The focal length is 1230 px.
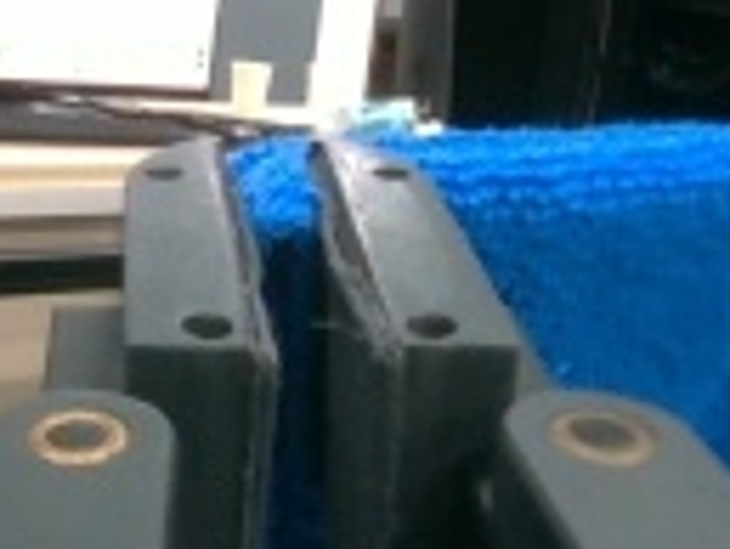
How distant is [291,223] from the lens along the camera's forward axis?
0.099 m

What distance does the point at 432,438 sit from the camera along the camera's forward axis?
7.9 centimetres

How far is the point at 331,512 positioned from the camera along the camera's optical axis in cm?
9.2

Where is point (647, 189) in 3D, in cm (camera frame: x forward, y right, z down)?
(14.3, 3.0, -1.0)

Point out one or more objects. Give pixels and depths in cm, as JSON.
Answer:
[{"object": "blue cloth", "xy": [727, 319], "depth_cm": 16.4}]

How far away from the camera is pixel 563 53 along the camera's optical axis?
1.541 m

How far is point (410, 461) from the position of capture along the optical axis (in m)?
0.080

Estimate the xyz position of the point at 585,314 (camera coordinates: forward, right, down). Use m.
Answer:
(0.137, 0.022, 0.004)

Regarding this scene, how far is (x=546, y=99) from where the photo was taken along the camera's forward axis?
1.562 metres

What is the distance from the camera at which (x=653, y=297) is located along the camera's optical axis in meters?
0.148

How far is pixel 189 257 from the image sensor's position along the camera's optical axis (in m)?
0.088

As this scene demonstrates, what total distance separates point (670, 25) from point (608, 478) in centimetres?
158.5
